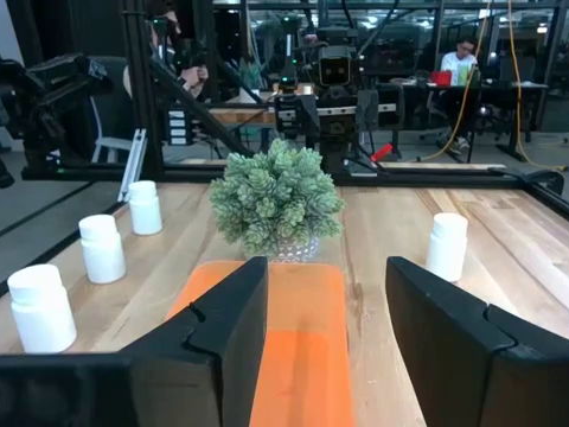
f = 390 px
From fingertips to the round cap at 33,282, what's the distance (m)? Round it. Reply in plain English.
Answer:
Straight-line range from the fingertips to the round cap at 33,282: 0.30 m.
